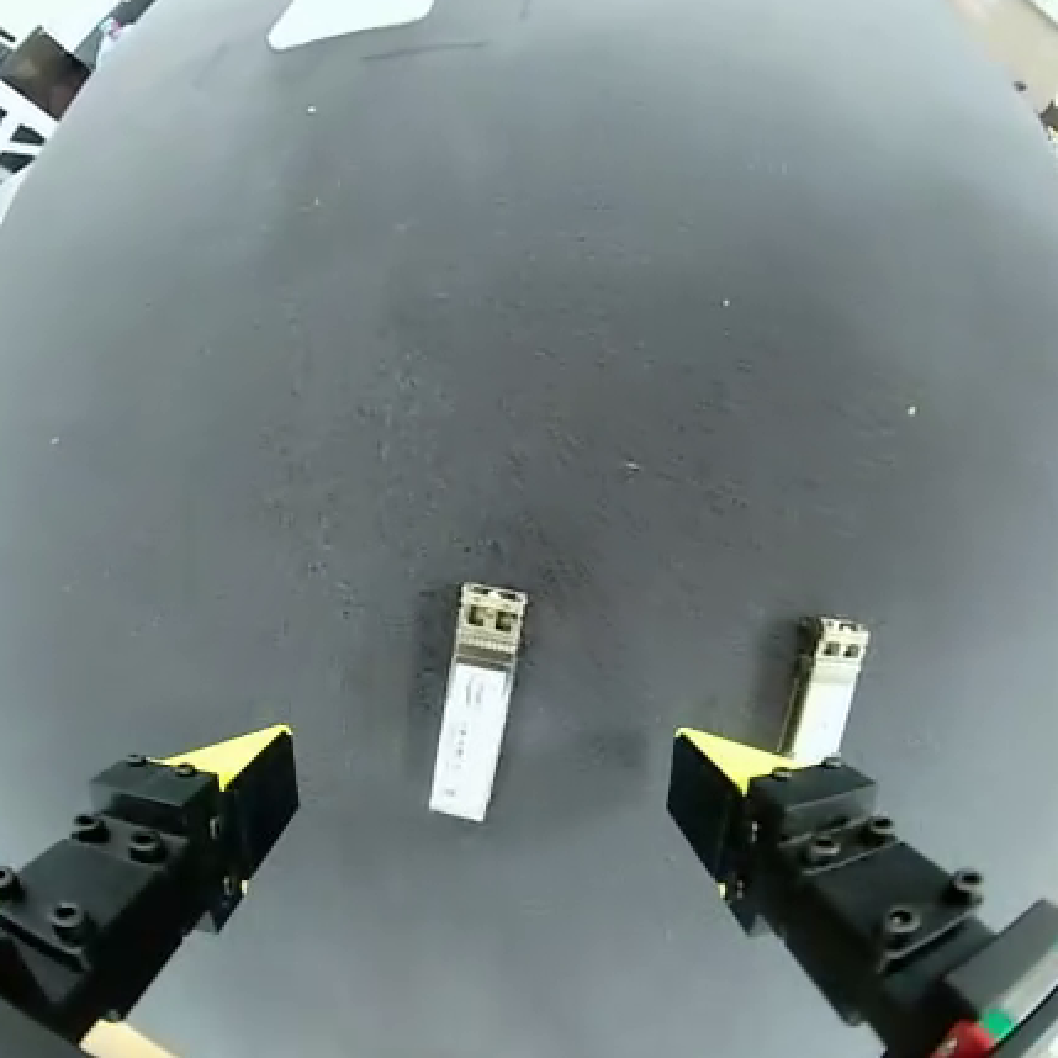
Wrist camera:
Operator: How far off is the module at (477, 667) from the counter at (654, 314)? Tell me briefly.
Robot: About 0.099 m.
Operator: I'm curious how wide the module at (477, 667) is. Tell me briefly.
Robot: Approximately 0.015 m.
